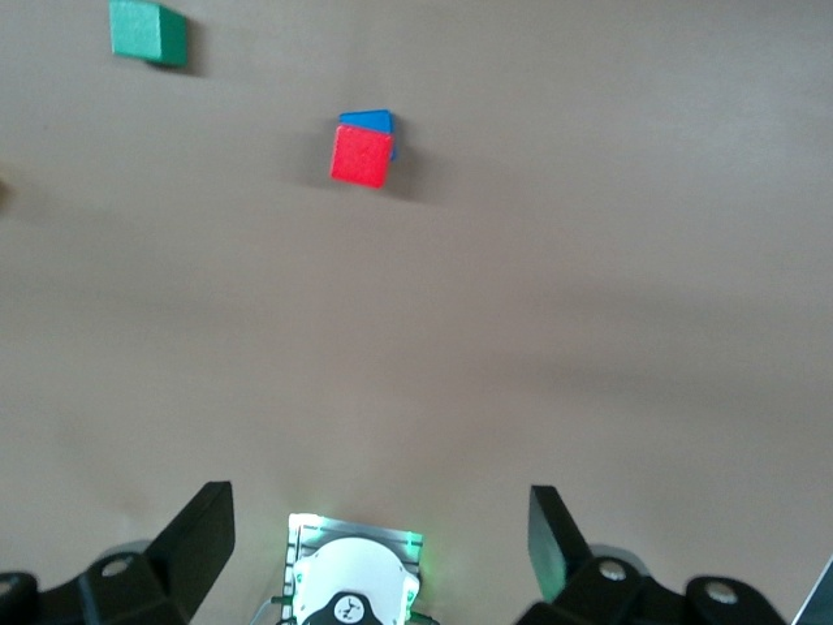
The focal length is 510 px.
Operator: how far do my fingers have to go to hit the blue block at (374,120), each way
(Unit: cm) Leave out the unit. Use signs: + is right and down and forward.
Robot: -3.1, -21.2, +36.3
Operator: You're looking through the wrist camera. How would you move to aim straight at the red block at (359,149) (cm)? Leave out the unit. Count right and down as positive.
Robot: -4.1, -17.6
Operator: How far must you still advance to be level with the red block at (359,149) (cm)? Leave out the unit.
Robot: 32.3
